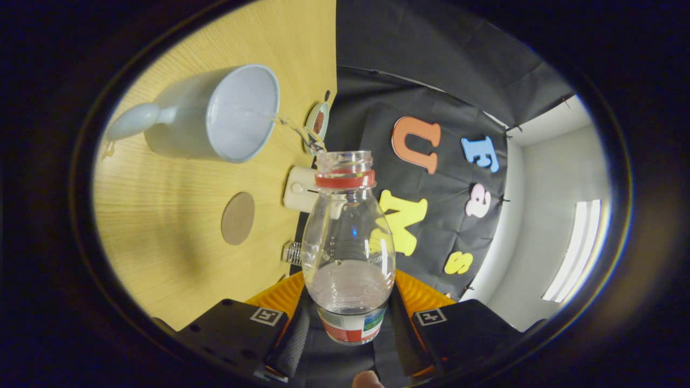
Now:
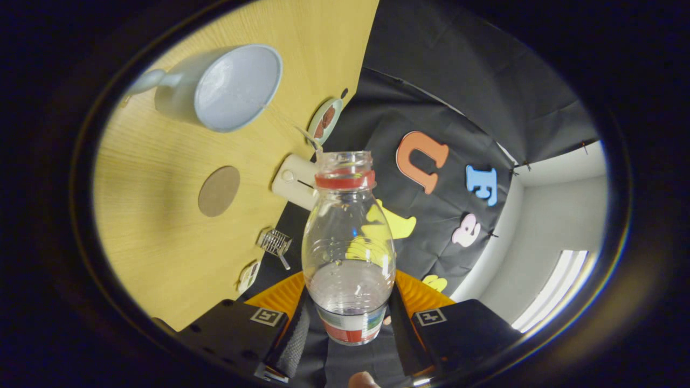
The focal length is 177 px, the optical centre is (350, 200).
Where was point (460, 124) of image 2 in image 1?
[444, 100]
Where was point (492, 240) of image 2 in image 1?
[505, 205]
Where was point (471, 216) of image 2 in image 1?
[478, 186]
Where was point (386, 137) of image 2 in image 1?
[378, 128]
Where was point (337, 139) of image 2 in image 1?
[332, 140]
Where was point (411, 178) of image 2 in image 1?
[412, 162]
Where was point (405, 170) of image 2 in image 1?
[404, 156]
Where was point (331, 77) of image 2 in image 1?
[311, 83]
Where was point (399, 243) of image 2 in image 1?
[416, 228]
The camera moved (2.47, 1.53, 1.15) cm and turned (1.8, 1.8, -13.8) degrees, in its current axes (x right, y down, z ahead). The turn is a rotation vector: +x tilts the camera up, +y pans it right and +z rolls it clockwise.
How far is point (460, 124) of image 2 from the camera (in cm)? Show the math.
Match in image 1: (444, 100)
Lens distortion: too large to triangulate
Depth by eye ≈ 87.2 cm
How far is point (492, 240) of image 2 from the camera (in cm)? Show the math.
Match in image 1: (505, 205)
Lens distortion: too large to triangulate
Depth by eye ≈ 119.0 cm
